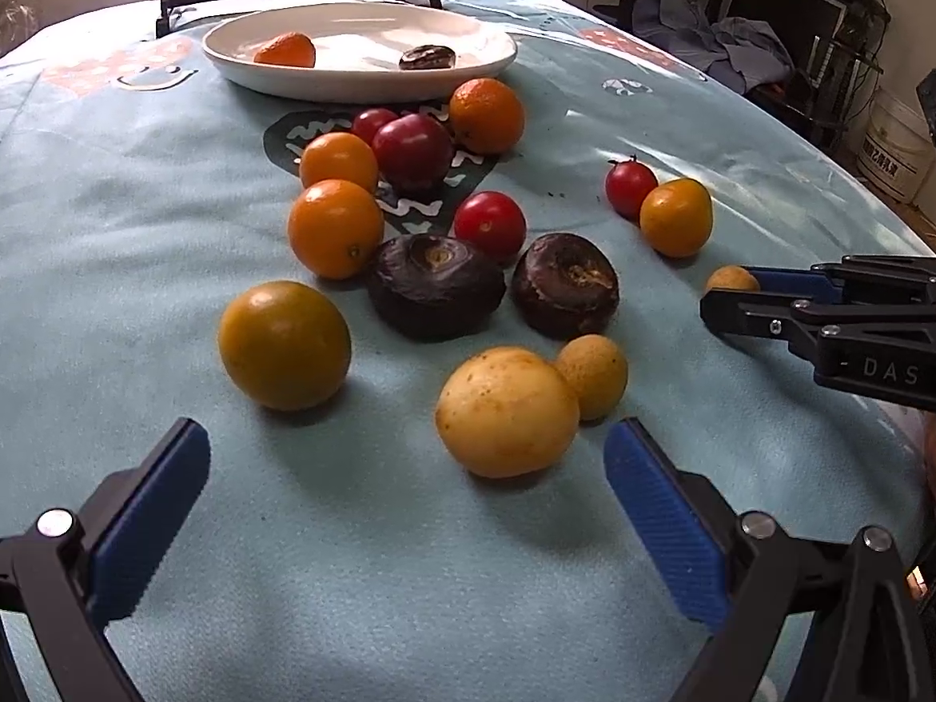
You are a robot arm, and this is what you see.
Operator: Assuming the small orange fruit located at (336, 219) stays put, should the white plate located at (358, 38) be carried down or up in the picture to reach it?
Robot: down
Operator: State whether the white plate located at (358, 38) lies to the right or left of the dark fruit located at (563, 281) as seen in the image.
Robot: left
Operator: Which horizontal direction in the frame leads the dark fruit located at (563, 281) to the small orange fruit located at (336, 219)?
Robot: left
